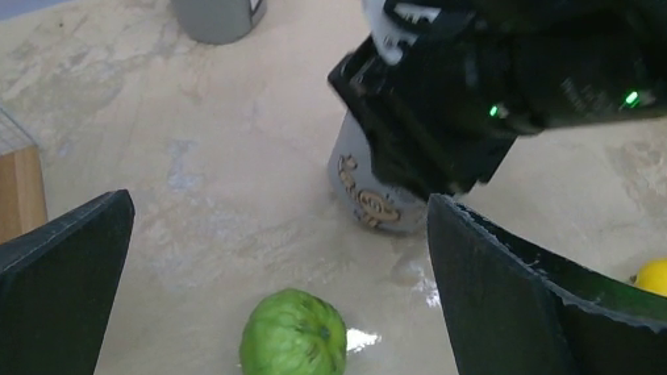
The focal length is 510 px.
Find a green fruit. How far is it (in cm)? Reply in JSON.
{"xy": [295, 342], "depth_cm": 32.6}
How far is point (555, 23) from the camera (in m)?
0.176
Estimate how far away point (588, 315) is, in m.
0.068
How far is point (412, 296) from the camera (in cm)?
40.6
